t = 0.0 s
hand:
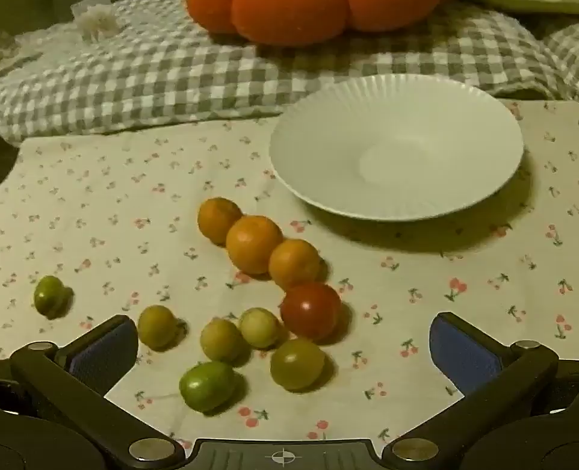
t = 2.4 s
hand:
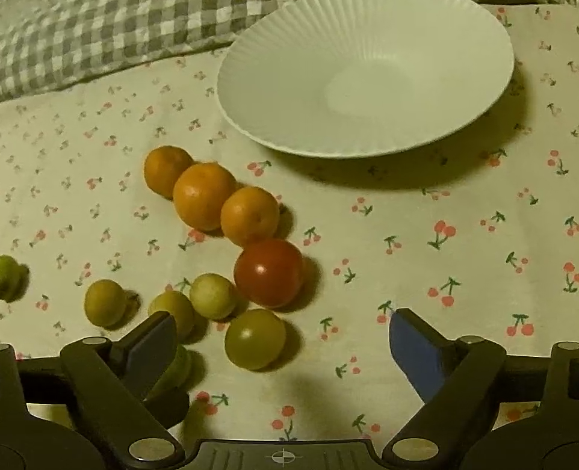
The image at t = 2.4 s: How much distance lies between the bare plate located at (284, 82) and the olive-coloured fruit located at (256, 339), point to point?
20.3 cm.
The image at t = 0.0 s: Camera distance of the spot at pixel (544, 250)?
28.8 cm.
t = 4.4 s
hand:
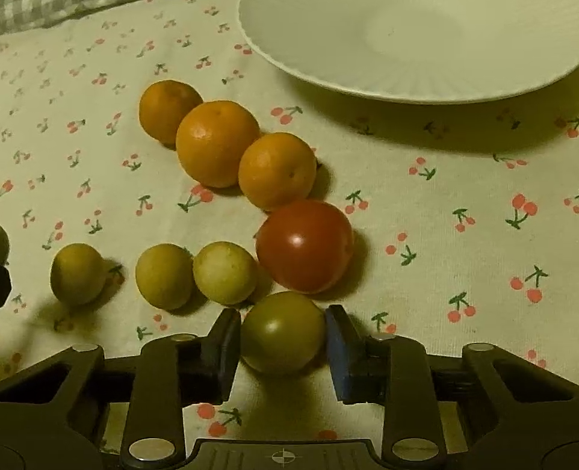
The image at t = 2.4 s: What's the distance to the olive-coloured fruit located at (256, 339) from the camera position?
21.3 cm.
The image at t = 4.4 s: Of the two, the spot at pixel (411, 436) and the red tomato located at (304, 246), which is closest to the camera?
The spot at pixel (411, 436).
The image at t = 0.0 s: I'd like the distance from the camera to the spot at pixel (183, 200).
40.2 cm.
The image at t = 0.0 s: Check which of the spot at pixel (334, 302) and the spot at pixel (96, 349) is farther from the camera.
The spot at pixel (334, 302).
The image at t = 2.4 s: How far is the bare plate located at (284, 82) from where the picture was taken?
32.8 cm.
